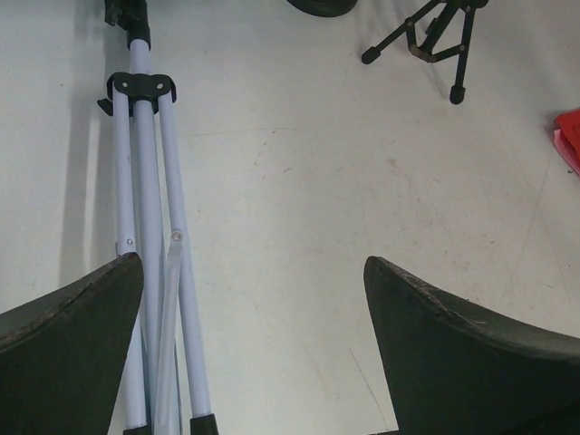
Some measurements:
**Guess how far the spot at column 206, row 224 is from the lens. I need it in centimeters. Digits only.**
37.6

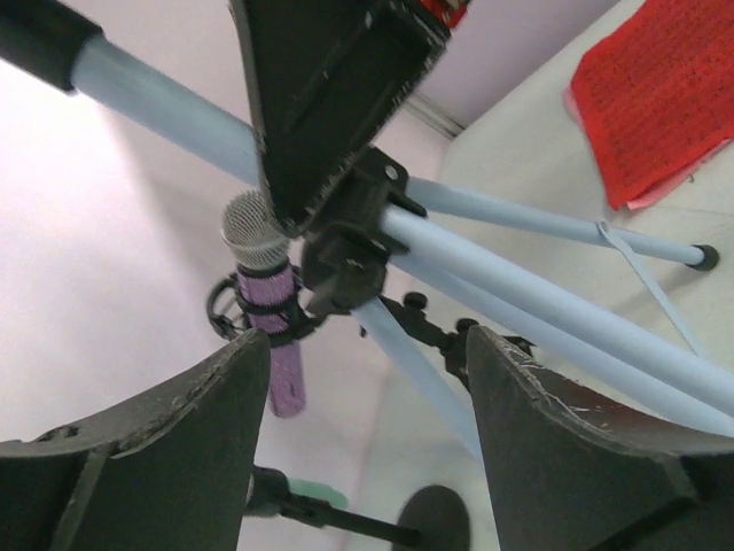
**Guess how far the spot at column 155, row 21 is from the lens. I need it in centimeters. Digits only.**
71.5

